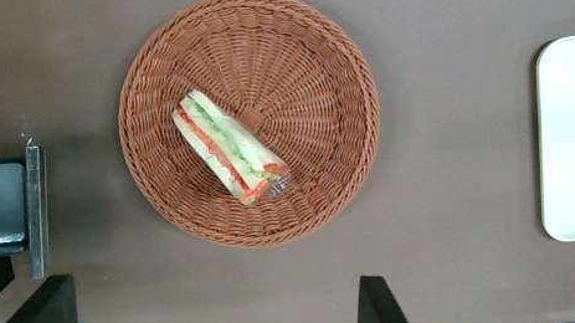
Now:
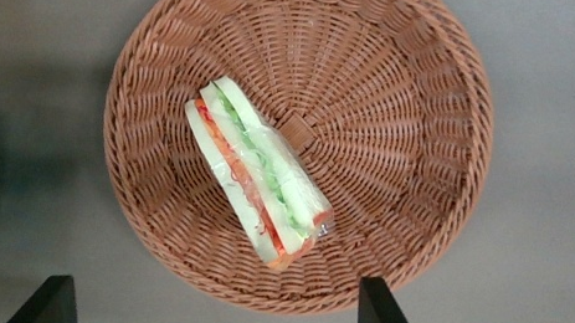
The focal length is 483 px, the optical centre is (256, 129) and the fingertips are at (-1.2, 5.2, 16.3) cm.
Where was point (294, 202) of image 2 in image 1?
[250, 158]
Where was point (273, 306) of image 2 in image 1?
[260, 241]
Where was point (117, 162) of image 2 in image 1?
[133, 161]
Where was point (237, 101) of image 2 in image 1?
[205, 103]
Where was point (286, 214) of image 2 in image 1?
[246, 166]
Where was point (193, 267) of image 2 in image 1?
[199, 225]
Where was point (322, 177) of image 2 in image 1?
[276, 145]
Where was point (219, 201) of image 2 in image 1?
[209, 178]
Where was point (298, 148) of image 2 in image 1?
[255, 128]
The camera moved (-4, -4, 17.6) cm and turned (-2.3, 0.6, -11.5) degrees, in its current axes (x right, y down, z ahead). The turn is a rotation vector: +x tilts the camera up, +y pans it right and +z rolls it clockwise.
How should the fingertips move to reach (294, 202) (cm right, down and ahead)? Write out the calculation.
Match in image 1: (250, 158)
Lens distortion: small
Without the rotation = (250, 158) rotated by (2.3, -0.6, 11.5) degrees = (241, 136)
Parallax in y = 136 − 202 = -66 px
Pixels from centre = 136 − 129 = 7 px
Depth = (focal length × move down − pixels from centre × move ahead) / parallax = (483 × (-4) − 7 × 17.6) / (-66) = (-1932 − 123.2) / (-66) = -2055.2 / (-66) = 31.1 cm
Right of the camera = (x − centre x) × depth / focal length = (294 − 256) × 31.1 / 483 = 2.4 cm
Down from the camera = (y − centre y) × depth / focal length = (202 − 129) × 31.1 / 483 = 4.7 cm
From the fingertips = (right, down, depth) − fingertips = (2.4, 4.7, 31.1) − (-1.2, 5.2, 16.3) = (3.6, -0.5, 14.8) cm
Would the fingertips close on that exact spot? no
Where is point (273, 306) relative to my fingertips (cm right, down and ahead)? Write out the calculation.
Match in image 1: (260, 241)
Lens distortion: small
Without the rotation = (260, 241) rotated by (2.3, -0.6, 11.5) degrees = (235, 219)
Parallax in y = 219 − 306 = -87 px
Pixels from centre = 219 − 129 = 90 px
Depth = (focal length × move down − pixels from centre × move ahead) / parallax = (483 × (-4) − 90 × 17.6) / (-87) = (-1932 − 1584) / (-87) = -3516 / (-87) = 40.4 cm
Right of the camera = (x − centre x) × depth / focal length = (273 − 256) × 40.4 / 483 = 1.4 cm
Down from the camera = (y − centre y) × depth / focal length = (306 − 129) × 40.4 / 483 = 14.8 cm
From the fingertips = (right, down, depth) − fingertips = (1.4, 14.8, 40.4) − (-1.2, 5.2, 16.3) = (2.6, 9.6, 24.1) cm
Would the fingertips close on that exact spot? no
